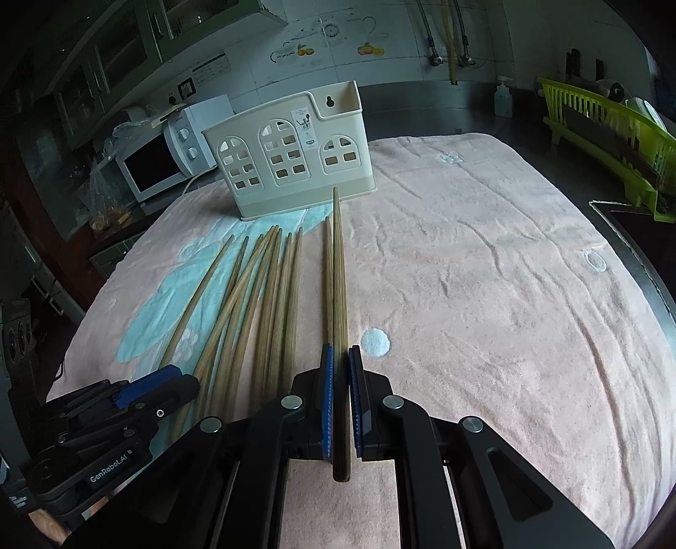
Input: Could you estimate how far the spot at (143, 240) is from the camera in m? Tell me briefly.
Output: The spot at (143, 240) is at a depth of 0.438 m.
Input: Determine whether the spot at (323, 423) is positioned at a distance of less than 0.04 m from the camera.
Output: no
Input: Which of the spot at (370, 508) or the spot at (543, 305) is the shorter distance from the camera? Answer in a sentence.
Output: Of the spot at (370, 508) and the spot at (543, 305), the lower depth value goes to the spot at (370, 508).
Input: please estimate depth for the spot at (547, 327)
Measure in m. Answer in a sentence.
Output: Along the camera's viewing axis, the spot at (547, 327) is 0.137 m out.
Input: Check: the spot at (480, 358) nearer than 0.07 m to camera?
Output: no
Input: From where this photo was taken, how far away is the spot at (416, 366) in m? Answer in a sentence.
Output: The distance from the camera to the spot at (416, 366) is 0.150 m.
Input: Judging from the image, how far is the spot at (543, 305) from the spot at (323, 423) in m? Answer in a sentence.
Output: Taking depth into account, the spot at (543, 305) and the spot at (323, 423) are 0.179 m apart.
